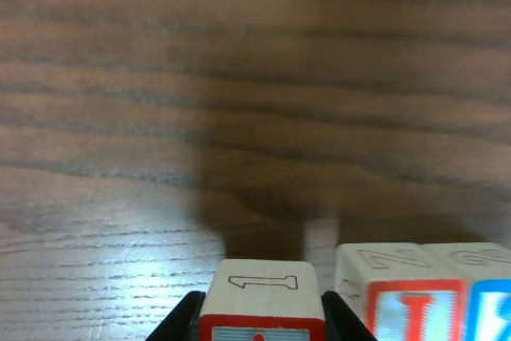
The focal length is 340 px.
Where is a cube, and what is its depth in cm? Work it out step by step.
Position in the image: (261, 313)
Edges: (199, 318), (323, 318)
Size in the image = 323 − 199 = 124 px
Physical size ≈ 2.8 cm
Depth = focal length × physical size / size in the image = 340 × 2.8 / 124 = 7.7 cm
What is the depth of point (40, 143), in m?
0.11
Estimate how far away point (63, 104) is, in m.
0.11
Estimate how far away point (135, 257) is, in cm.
12.1
